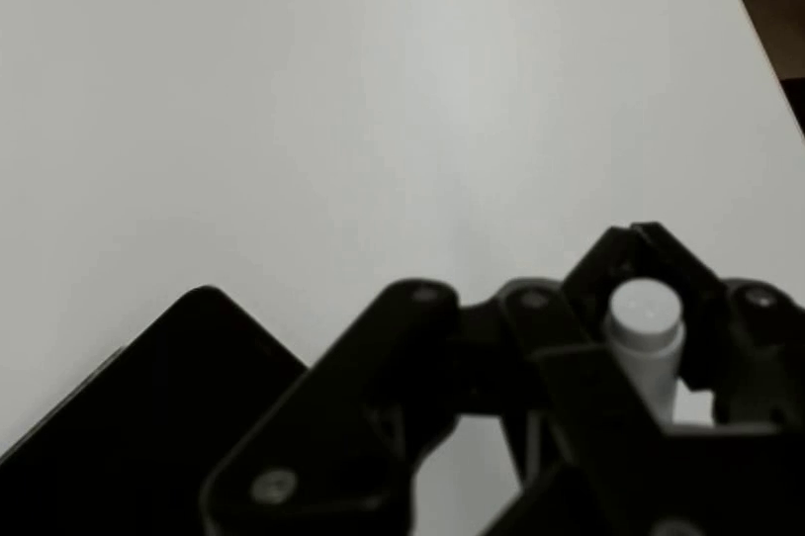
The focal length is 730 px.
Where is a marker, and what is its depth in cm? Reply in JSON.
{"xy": [645, 319], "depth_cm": 12.3}
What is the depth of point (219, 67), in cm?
32.0
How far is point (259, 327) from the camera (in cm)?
26.8
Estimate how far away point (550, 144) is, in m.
0.33
